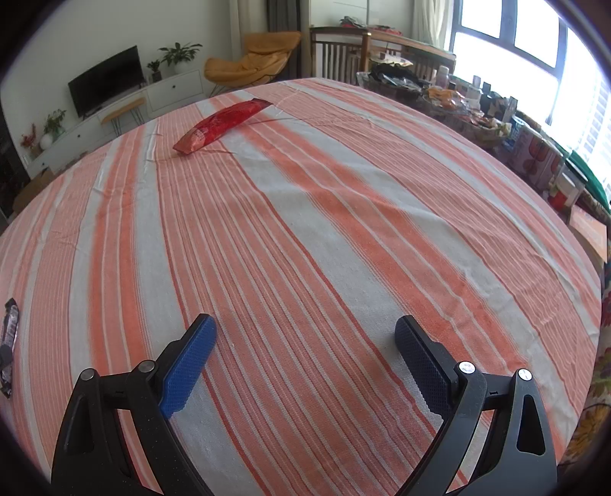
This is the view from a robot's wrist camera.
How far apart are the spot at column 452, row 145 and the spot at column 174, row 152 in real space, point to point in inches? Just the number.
14.1

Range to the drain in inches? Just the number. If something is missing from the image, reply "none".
none

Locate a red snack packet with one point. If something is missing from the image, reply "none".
column 222, row 124

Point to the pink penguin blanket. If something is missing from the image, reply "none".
none

